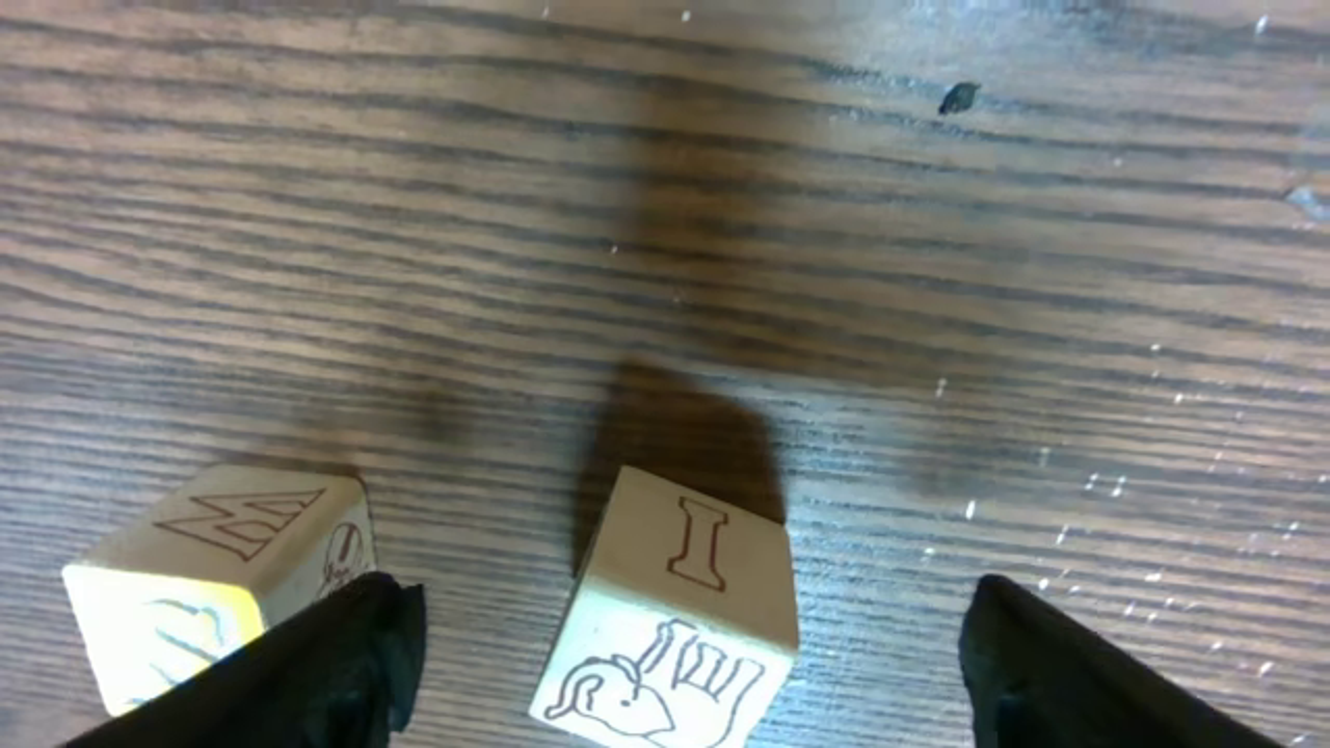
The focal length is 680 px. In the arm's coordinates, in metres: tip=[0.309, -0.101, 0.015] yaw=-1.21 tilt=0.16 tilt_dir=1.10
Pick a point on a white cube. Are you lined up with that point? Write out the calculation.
White cube: at (676, 647)
Where the gripper would land: (660, 613)
Gap right in the picture ≈ 0.002 m
Gap up in the picture ≈ -0.002 m
Picture right, in the arm's axes = (cos(yaw), sin(yaw)) = (cos(-1.21), sin(-1.21)) = (0.353, -0.936)
Picture up, in the arm's axes = (-sin(yaw), cos(yaw)) = (0.936, 0.353)
Move = gap right × picture right + gap up × picture up = 0.002 × (0.353, -0.936) + (-0.002) × (0.936, 0.353) = (-0.001, -0.003) m
New position = tip + move = (0.309, -0.101) + (-0.001, -0.003) = (0.308, -0.104) m
Length of the move = √((-0.001)² + (-0.003)²) = 0.003 m
Lined up (within 0.02 m)? 0.003 < 0.02, so yes
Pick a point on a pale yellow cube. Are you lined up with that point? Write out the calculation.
Pale yellow cube: at (256, 539)
Where the gripper would land: (660, 613)
Gap right in the picture ≈ -0.063 m
Gap up in the picture ≈ 0.005 m
Picture right, in the arm's axes = (cos(yaw), sin(yaw)) = (cos(-1.21), sin(-1.21)) = (0.353, -0.936)
Picture up, in the arm's axes = (-sin(yaw), cos(yaw)) = (0.936, 0.353)
Move = gap right × picture right + gap up × picture up = -0.063 × (0.353, -0.936) + 0.005 × (0.936, 0.353) = (-0.018, 0.061) m
New position = tip + move = (0.309, -0.101) + (-0.018, 0.061) = (0.291, -0.040) m
Length of the move = √((-0.018)² + 0.061²) = 0.064 m
Lined up (within 0.02 m)? 0.064 ≥ 0.02, so no
